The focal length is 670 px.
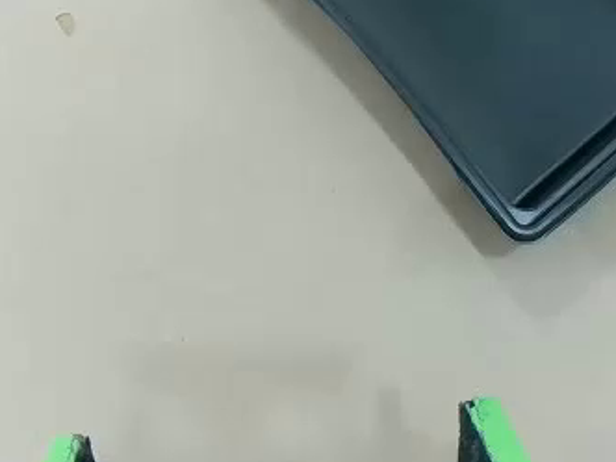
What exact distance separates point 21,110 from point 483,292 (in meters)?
0.204

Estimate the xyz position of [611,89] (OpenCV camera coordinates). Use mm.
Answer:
(124, -57, 251)

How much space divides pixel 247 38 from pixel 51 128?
0.297 feet

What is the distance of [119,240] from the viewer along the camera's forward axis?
0.257 metres

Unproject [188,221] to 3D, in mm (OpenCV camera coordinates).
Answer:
(-46, -4, 256)

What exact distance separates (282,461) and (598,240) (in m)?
0.147

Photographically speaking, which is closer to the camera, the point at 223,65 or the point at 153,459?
the point at 153,459

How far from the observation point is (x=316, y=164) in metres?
0.256

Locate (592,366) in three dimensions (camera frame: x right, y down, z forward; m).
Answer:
(0.109, 0.052, 0.238)

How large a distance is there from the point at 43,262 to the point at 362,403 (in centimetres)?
13.8

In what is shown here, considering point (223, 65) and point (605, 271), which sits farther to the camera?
point (223, 65)

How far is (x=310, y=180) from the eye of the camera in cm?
25.5

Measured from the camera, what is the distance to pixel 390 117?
0.843ft

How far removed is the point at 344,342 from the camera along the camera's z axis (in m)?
0.246

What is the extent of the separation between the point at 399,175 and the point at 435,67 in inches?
1.79

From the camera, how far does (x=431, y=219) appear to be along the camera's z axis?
250mm

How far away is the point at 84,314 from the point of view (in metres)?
0.253

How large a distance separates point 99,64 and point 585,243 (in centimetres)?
21.0

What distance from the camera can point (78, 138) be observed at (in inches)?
10.40

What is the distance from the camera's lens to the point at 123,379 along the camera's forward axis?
24.9 cm
